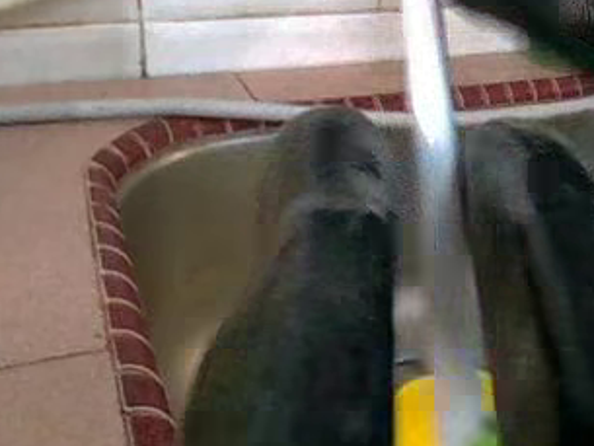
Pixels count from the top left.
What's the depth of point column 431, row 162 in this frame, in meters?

0.11 m

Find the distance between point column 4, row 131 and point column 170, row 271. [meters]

0.11 m

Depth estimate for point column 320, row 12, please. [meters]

0.51 m

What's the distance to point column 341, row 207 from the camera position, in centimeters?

8 cm

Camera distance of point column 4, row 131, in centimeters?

41 cm

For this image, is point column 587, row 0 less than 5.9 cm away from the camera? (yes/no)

No

